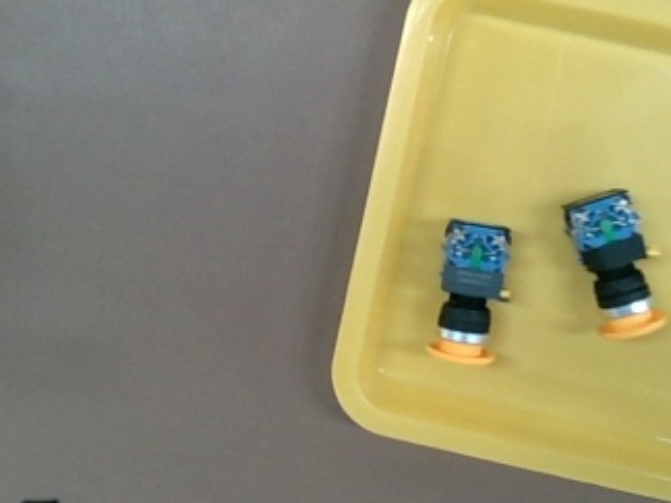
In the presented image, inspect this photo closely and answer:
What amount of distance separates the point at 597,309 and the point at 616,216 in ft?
0.207

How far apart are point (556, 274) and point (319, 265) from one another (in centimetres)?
13.6

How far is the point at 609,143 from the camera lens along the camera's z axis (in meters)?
0.440

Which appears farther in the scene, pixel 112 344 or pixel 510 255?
pixel 112 344

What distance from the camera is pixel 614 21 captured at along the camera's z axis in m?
0.410

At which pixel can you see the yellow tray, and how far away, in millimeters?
(396, 168), 431 millimeters

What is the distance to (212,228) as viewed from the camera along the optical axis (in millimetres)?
475

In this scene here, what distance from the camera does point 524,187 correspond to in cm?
44.9

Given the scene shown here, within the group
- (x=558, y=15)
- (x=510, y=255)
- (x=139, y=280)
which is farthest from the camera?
(x=139, y=280)

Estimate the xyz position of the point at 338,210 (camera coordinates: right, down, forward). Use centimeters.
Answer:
(0.2, -2.4, 46.5)

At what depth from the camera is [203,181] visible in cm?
47.2

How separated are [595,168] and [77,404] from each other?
34.1cm

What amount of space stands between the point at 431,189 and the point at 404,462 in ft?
0.542

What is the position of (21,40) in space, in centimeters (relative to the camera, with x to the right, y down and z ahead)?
(-18.4, -12.4, 47.1)

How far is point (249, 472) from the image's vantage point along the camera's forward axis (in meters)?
0.496

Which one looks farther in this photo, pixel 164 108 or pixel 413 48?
pixel 164 108

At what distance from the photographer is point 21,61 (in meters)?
0.473

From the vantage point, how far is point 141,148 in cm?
47.3
